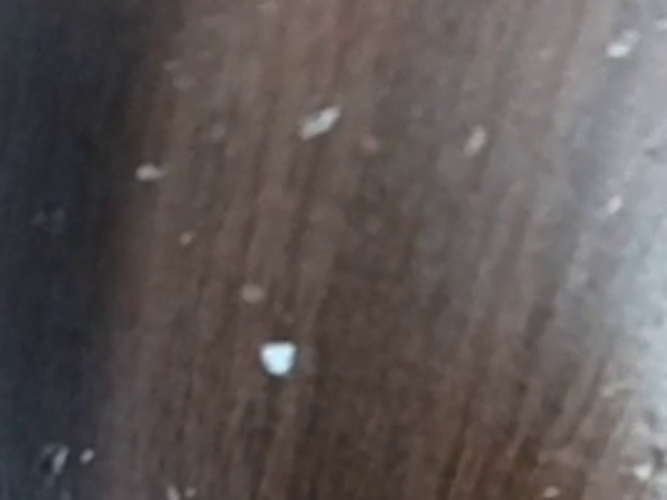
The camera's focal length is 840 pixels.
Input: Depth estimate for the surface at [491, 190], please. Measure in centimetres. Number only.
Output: 7.1
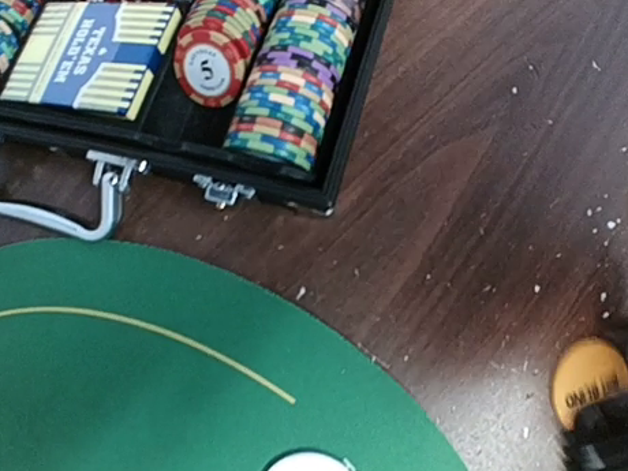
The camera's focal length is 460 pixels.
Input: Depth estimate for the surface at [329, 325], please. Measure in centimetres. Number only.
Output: 20.7
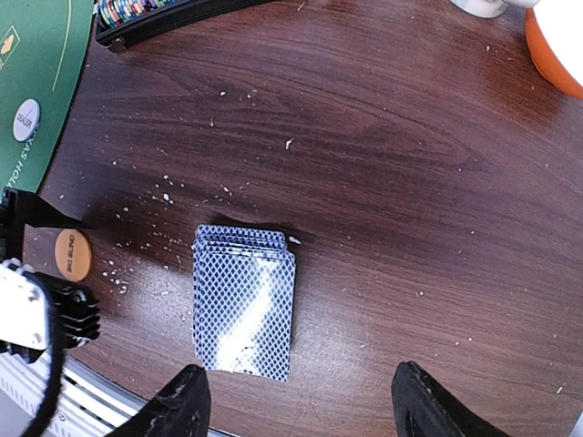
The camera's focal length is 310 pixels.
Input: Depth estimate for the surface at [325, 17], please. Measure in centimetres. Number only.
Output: 21.7
